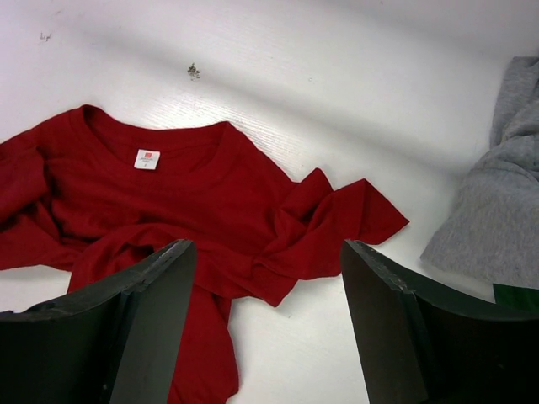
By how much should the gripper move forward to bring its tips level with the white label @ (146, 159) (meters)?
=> 0.205 meters
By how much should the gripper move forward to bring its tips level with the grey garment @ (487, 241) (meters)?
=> 0.067 meters
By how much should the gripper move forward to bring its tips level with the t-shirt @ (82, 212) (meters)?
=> 0.142 meters
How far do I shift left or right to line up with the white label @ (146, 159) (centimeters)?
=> Left by 14.0 centimeters
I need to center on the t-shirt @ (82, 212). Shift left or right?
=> Left
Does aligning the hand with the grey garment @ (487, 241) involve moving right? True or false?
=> True
